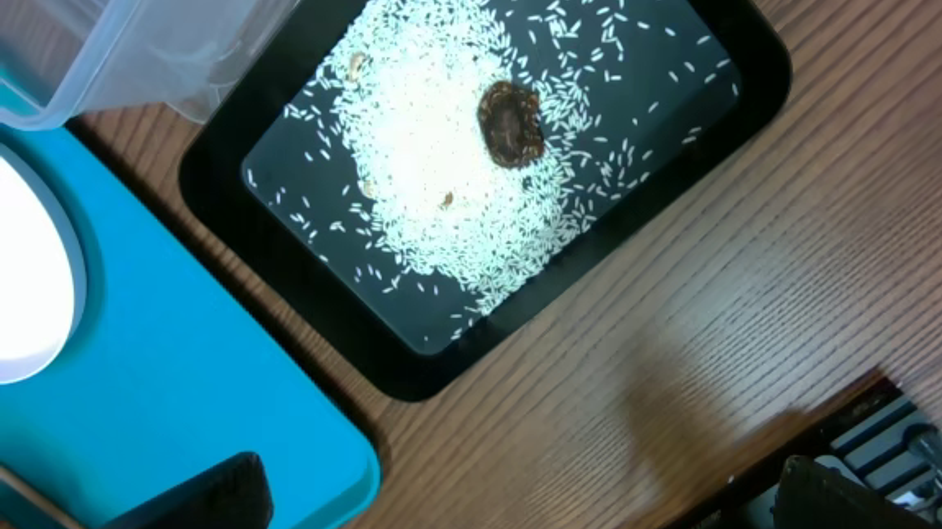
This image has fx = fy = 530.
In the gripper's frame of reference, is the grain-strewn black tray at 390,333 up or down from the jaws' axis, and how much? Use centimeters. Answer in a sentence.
The up/down move of the end effector in its own frame that lines it up with the grain-strewn black tray at 390,333 is 9.7 centimeters down.
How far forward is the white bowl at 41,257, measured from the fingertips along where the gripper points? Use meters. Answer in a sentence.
The approach-axis offset between the TCP and the white bowl at 41,257 is 0.246 meters.
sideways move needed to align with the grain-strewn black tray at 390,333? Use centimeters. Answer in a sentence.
In the left-right direction, the grain-strewn black tray at 390,333 is displaced from the claw by 8.5 centimeters left.
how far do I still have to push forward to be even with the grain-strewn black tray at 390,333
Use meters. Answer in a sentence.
The remaining forward travel before the fingers are even with the grain-strewn black tray at 390,333 is 0.227 meters.
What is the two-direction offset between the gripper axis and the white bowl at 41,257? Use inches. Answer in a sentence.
The sideways and vertical offset from the gripper's axis to the white bowl at 41,257 is 12.3 inches left and 2.1 inches down.
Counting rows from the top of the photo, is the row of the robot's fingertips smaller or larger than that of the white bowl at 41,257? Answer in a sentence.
The row number is larger for the robot's fingertips.
